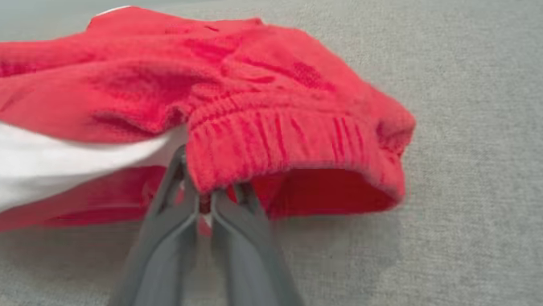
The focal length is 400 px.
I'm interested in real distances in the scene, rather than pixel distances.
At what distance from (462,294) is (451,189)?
48 mm

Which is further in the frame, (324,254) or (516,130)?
(516,130)

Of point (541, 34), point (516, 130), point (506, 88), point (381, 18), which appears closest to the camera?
point (516, 130)

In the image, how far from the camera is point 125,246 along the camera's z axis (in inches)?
7.29

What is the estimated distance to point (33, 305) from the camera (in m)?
0.169

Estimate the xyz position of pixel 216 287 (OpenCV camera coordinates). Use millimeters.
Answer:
(-23, 56, 169)

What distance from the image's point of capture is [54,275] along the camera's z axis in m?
0.177

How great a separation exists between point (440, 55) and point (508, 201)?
0.114 metres

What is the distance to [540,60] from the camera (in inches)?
10.17

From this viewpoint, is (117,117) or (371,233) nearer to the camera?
(117,117)

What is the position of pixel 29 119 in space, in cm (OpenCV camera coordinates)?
(-8.6, -1.1, 12.8)

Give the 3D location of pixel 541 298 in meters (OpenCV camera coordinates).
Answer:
(0.095, 0.052, 0.164)

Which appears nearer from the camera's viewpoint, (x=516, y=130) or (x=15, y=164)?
(x=15, y=164)

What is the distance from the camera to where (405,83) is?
0.252 meters

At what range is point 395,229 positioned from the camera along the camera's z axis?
18.5 cm

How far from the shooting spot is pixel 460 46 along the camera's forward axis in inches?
10.84

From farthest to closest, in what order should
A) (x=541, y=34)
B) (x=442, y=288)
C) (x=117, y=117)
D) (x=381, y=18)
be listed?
1. (x=381, y=18)
2. (x=541, y=34)
3. (x=442, y=288)
4. (x=117, y=117)

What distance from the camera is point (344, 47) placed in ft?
0.941

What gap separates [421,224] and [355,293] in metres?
0.044

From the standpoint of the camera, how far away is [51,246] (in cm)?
18.8

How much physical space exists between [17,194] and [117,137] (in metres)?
0.044

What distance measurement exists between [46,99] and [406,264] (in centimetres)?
15.2

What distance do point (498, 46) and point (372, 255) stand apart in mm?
177
